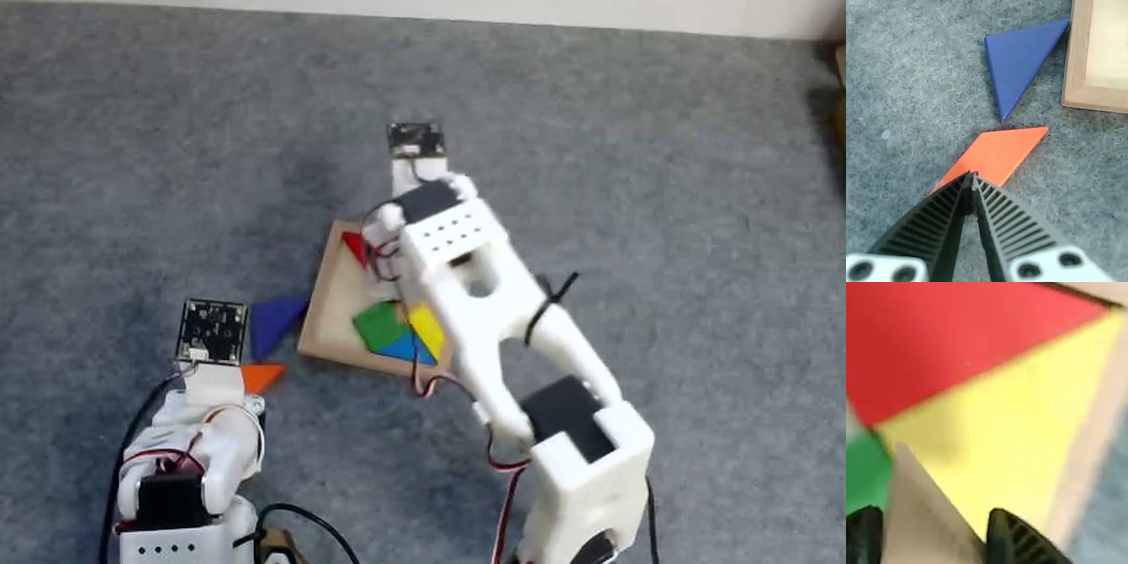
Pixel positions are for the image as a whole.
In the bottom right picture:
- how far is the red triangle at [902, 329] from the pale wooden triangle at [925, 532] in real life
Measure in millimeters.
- 52 millimeters
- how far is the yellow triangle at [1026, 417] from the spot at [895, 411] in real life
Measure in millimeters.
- 34 millimeters
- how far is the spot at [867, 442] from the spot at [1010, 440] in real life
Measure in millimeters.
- 38 millimeters
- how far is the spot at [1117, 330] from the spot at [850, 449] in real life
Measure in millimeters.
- 75 millimeters
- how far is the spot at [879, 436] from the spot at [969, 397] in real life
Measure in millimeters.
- 27 millimeters
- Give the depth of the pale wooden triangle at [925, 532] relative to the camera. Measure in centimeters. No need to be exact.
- 11 centimeters
